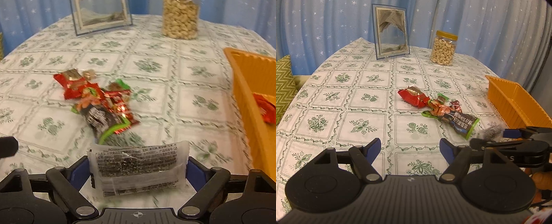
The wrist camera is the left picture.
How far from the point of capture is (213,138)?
20.1 centimetres

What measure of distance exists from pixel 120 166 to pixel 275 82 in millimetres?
293

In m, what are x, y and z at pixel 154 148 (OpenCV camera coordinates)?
(0.012, 0.026, 0.126)

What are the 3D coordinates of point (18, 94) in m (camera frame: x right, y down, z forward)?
(-0.216, -0.033, 0.274)

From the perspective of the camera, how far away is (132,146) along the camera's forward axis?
197mm

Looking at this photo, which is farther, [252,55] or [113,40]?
[113,40]

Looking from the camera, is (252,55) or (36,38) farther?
(36,38)

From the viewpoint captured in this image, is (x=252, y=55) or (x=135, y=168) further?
(x=252, y=55)

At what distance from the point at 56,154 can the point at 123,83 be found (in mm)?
138

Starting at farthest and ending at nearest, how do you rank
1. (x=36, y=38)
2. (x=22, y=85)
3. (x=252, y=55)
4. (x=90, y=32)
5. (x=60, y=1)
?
(x=60, y=1), (x=36, y=38), (x=90, y=32), (x=22, y=85), (x=252, y=55)

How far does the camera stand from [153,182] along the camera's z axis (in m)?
0.125

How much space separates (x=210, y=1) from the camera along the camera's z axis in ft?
2.025

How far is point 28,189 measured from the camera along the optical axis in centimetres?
6.3

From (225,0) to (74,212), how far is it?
812 mm

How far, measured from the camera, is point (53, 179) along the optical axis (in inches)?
3.02

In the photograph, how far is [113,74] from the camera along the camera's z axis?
30.5 cm

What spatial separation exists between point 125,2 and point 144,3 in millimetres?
263

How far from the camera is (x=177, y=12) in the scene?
1.262 feet

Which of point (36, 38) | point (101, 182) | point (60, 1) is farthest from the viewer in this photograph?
point (60, 1)

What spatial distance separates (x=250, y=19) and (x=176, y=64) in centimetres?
54.9

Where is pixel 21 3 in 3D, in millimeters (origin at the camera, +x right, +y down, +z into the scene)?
(-666, -630, 730)

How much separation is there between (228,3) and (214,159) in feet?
2.292

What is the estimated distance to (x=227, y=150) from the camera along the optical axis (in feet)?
0.611
